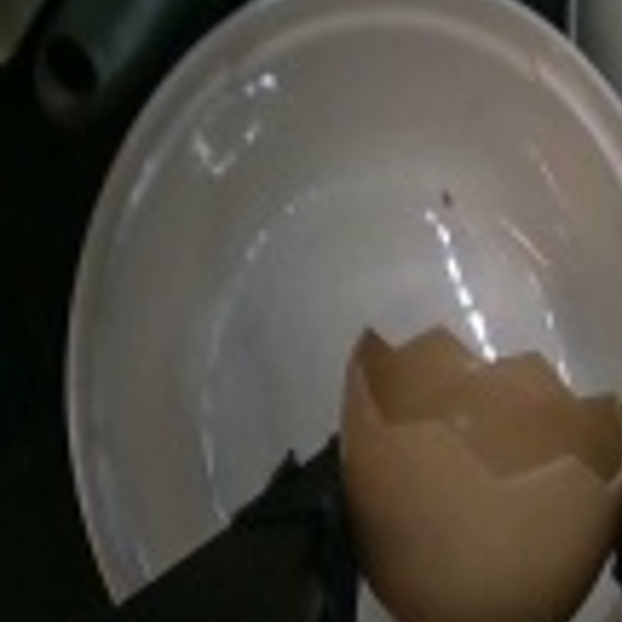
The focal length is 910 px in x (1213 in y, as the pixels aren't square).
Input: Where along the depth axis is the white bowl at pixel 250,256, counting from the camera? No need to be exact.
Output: Roughly 22 centimeters.
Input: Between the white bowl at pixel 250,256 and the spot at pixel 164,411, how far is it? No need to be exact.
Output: Straight line: 4 centimeters.
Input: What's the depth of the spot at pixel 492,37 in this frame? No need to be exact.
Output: It's roughly 19 centimeters from the lens.
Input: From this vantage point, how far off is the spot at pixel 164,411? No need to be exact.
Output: It's about 20 centimeters away.
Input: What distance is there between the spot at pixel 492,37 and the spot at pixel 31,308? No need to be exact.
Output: My estimate is 13 centimeters.
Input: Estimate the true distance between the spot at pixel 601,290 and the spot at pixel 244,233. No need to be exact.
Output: approx 8 centimeters
